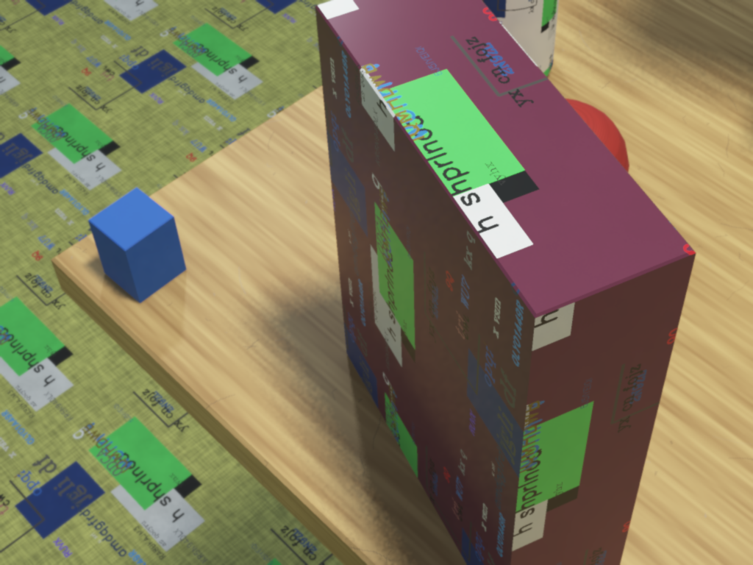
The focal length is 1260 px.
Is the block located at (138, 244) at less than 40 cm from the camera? no
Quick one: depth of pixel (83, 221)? 190.0 cm
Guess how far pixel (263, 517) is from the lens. 157.0 cm
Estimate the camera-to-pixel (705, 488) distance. 59.1 cm
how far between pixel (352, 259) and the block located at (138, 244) 13.8 cm
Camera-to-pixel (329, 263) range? 68.8 cm
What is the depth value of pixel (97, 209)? 191.6 cm
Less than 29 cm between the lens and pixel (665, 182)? no
